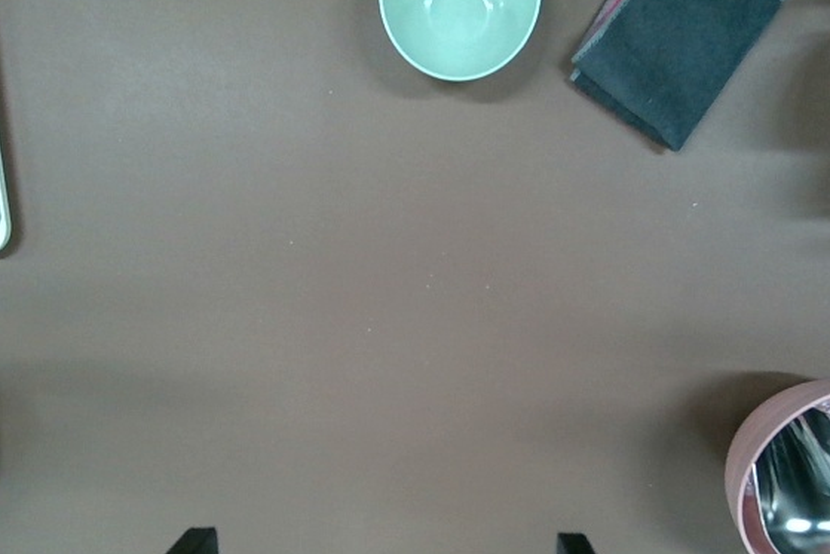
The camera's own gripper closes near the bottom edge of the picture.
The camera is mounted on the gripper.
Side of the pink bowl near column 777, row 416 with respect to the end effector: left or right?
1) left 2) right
2

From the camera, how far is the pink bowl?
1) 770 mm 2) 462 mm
2

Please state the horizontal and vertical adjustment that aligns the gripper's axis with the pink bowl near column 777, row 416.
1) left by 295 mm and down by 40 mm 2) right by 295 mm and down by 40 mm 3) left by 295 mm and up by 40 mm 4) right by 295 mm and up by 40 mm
2

